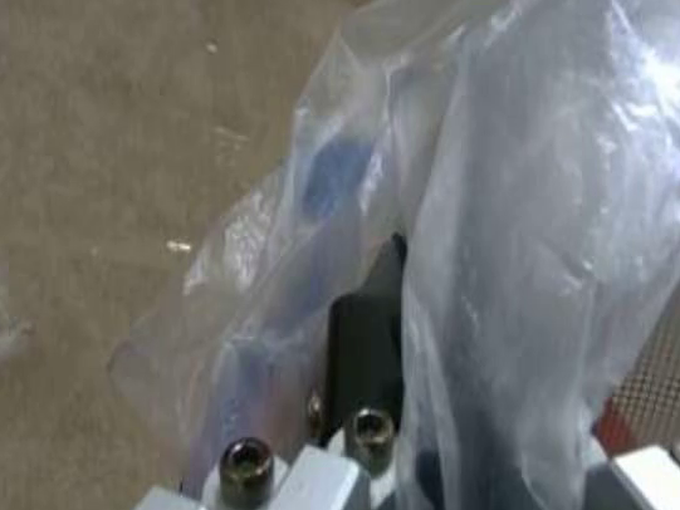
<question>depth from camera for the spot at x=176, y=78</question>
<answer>0.836 m</answer>
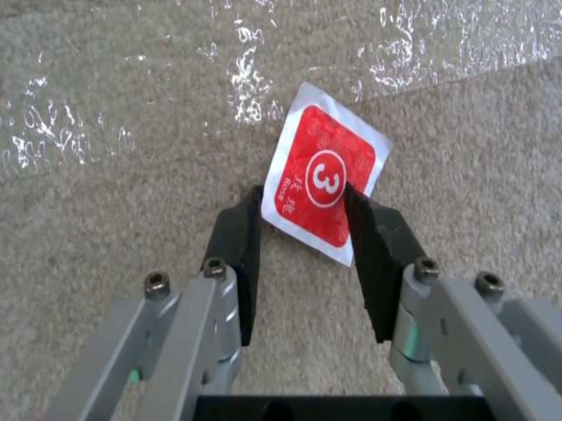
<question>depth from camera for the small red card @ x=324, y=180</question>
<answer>0.148 m</answer>
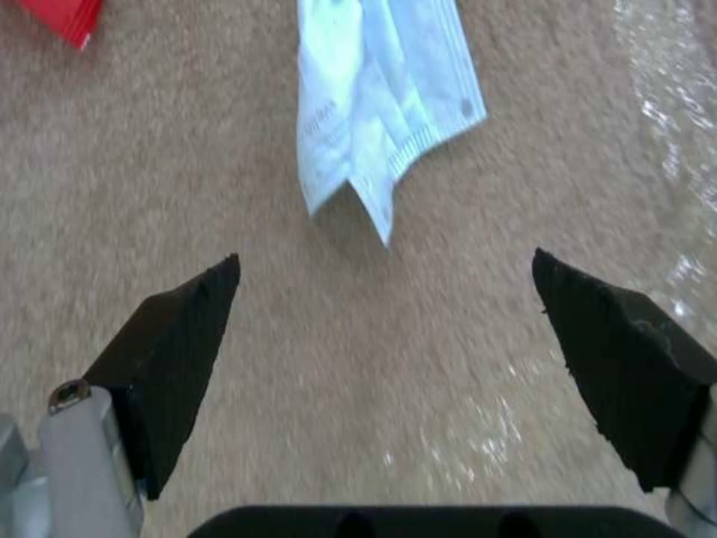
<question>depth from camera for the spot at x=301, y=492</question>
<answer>0.195 m</answer>
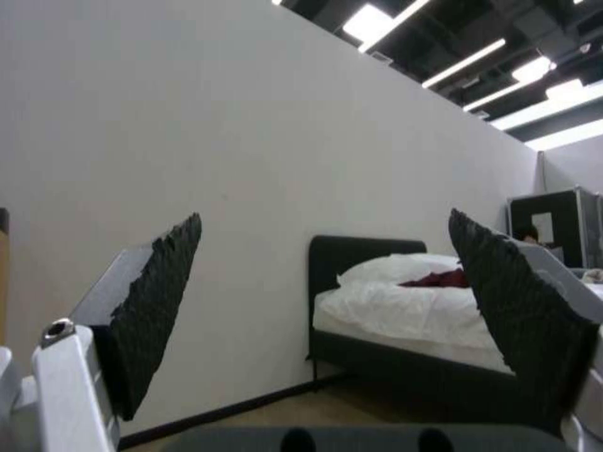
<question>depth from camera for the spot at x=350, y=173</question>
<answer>2.442 m</answer>
